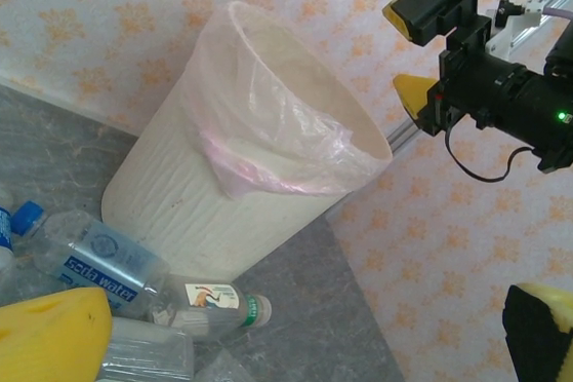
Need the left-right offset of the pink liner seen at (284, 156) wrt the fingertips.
left: 0.019m
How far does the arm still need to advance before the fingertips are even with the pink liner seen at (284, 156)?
0.264m
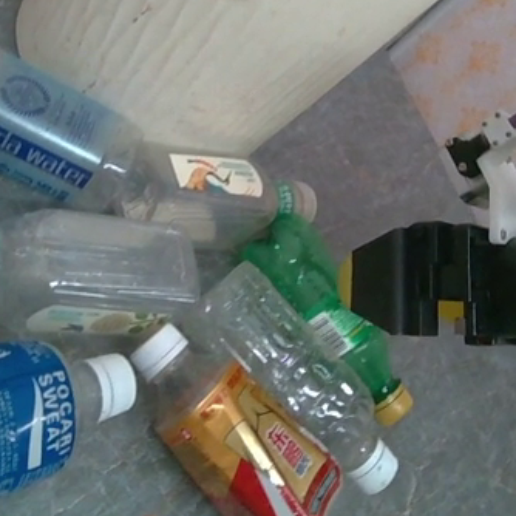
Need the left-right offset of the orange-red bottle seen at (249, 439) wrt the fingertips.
left: 0.011m
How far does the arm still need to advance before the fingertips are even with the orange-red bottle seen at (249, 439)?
0.151m
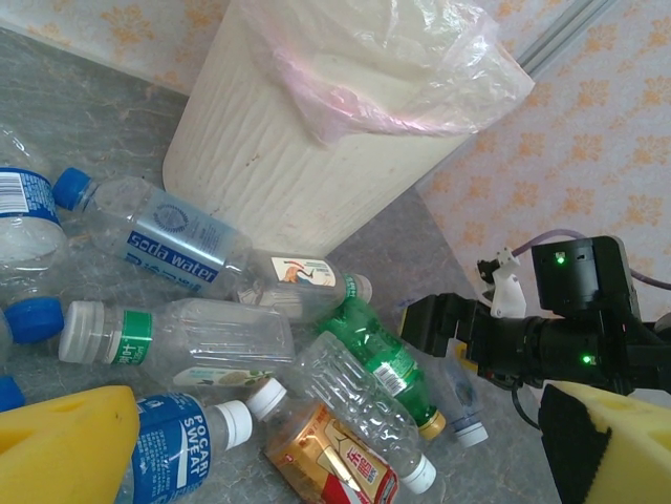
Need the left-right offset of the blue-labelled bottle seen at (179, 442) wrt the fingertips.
left: 0.089m
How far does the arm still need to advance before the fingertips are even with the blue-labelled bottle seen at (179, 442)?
0.094m
